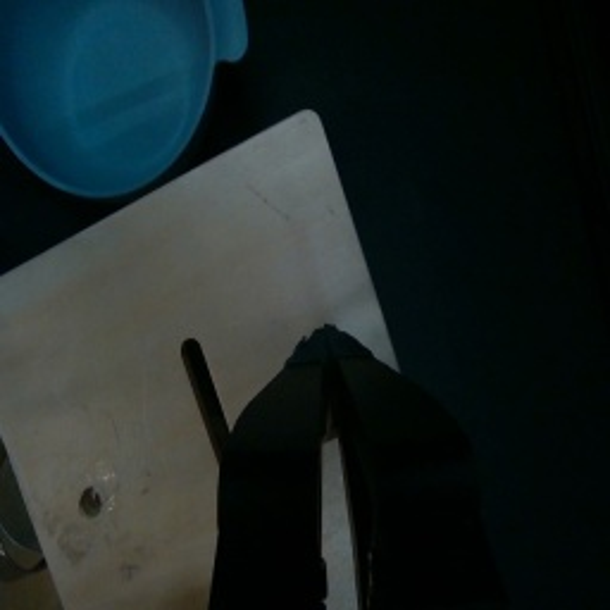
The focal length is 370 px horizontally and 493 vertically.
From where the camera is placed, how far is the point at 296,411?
8.8 cm

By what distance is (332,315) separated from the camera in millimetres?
177

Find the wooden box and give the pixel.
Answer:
(167,310)

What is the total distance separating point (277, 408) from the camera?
3.51 inches
